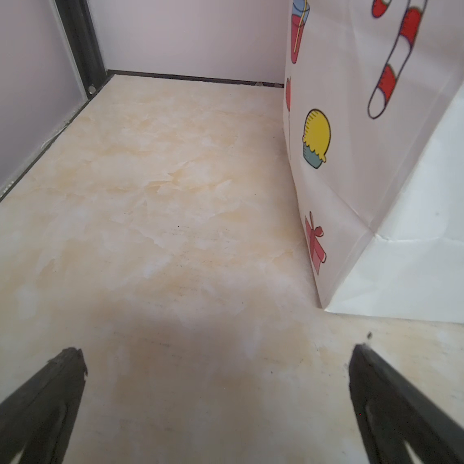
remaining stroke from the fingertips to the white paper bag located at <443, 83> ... 2.5 cm.
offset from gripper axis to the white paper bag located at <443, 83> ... Right: 7.0 cm / up: 8.2 cm.
